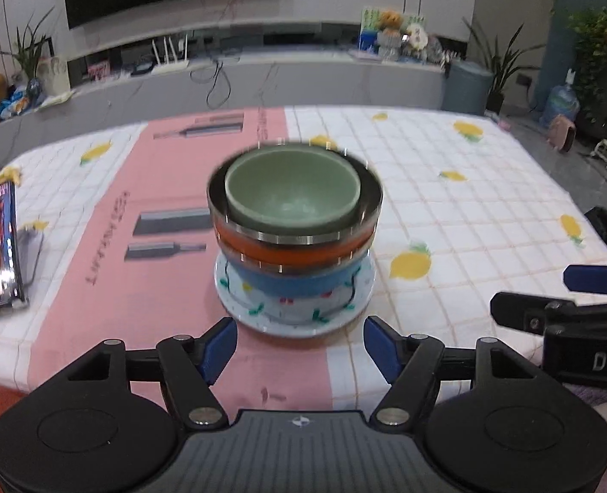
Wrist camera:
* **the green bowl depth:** 10.2 inches
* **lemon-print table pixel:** (470, 218)
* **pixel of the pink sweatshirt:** not visible
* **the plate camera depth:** 10.2 inches
